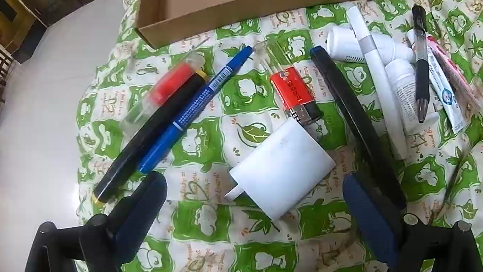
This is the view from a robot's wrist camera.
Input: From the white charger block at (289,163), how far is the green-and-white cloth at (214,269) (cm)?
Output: 9.4 centimeters
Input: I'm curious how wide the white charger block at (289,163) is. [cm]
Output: 5.6 centimeters
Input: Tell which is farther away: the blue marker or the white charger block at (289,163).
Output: the blue marker
